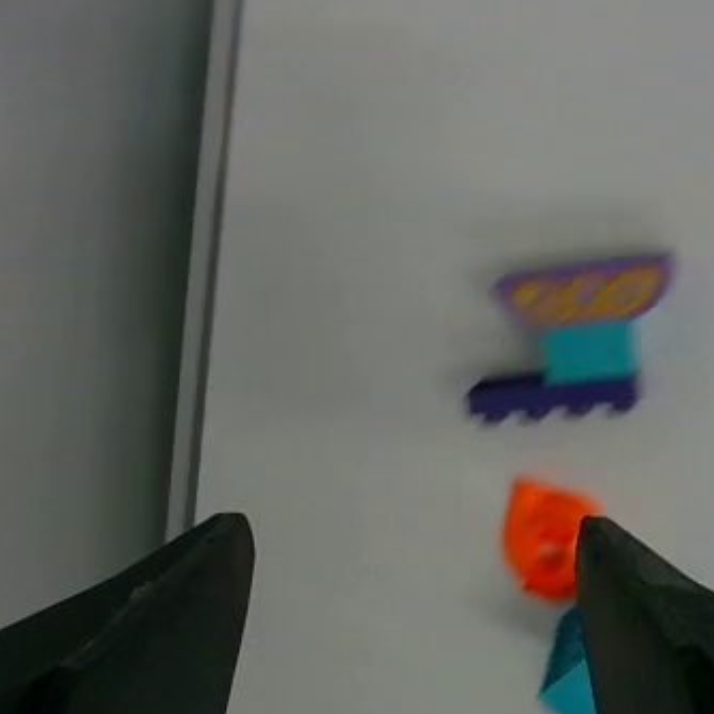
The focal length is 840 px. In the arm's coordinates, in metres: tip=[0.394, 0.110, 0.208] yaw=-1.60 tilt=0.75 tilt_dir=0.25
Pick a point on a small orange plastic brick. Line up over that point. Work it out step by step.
Small orange plastic brick: pixel (548, 514)
Going straight down, the gripper lands at: (541, 408)
Gap right in the picture ≈ -0.001 m
Gap up in the picture ≈ -0.047 m
Picture right, in the arm's axes = (cos(yaw), sin(yaw)) = (cos(-1.60), sin(-1.60)) = (-0.029, -1.000)
Picture up, in the arm's axes = (-sin(yaw), cos(yaw)) = (1.000, -0.029)
Move = gap right · picture right + gap up · picture up = -0.001 · (-0.029, -1.000) + (-0.047) · (1.000, -0.029) = (-0.047, 0.002) m
Goal = tip + move = (0.394, 0.110) + (-0.047, 0.002) = (0.347, 0.112) m
Distance to move = √((-0.047)² + 0.002²) = 0.047 m
Lined up to begin with (within 0.02 m)? 0.047 ≥ 0.02, so no
